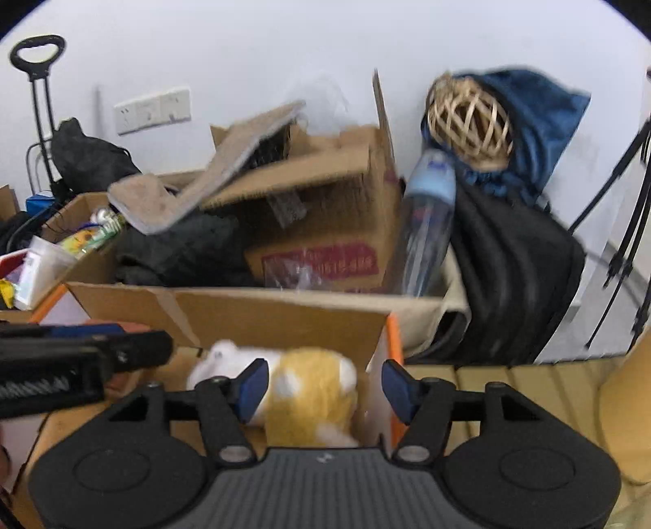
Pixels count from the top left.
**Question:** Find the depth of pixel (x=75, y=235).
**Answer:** 324 millimeters

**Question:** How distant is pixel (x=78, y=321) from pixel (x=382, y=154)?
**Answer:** 409 millimeters

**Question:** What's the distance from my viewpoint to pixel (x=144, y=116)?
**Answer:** 605 millimeters

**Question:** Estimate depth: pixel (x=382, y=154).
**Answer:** 354 millimeters

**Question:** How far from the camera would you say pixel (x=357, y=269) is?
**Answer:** 371 millimeters

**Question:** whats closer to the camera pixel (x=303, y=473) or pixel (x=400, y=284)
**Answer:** pixel (x=303, y=473)

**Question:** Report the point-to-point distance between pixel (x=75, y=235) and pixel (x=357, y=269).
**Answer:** 412 millimeters

